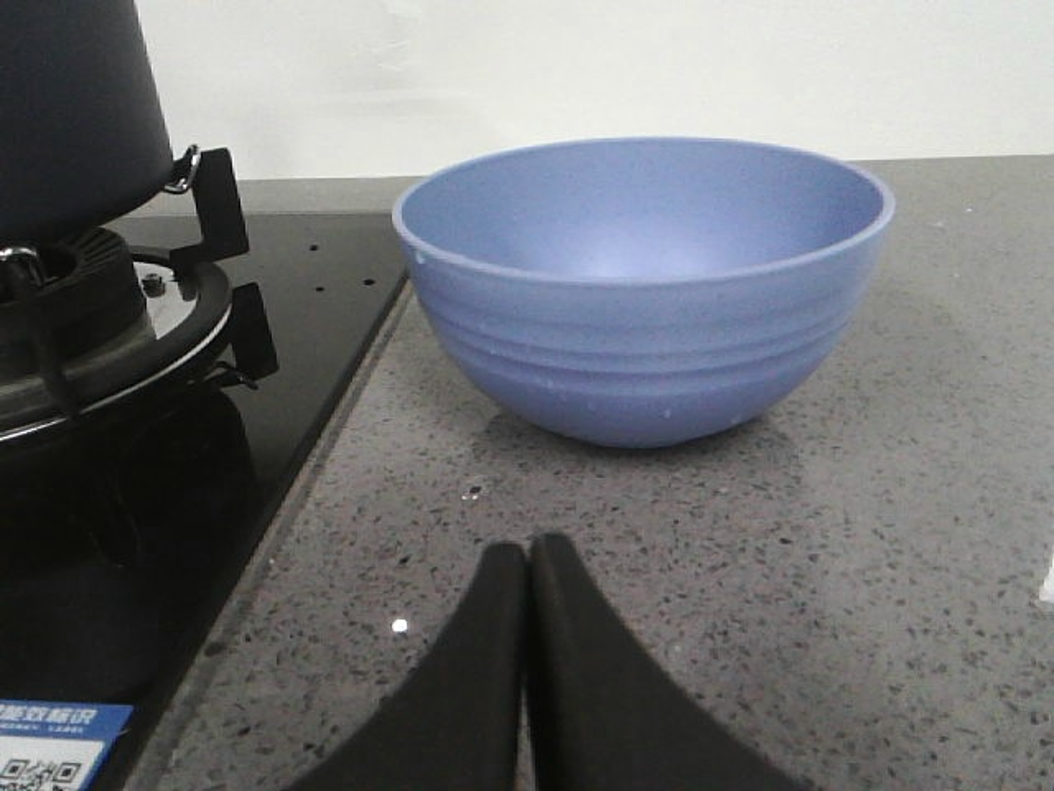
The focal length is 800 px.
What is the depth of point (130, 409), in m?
0.28
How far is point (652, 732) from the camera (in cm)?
6.8
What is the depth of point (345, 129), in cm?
56.9
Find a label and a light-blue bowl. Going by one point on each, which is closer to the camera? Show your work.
Label: at (51, 732), depth ~ 16.6 cm
Light-blue bowl: at (643, 280), depth ~ 19.2 cm
Depths: 16.6 < 19.2
Closer: label
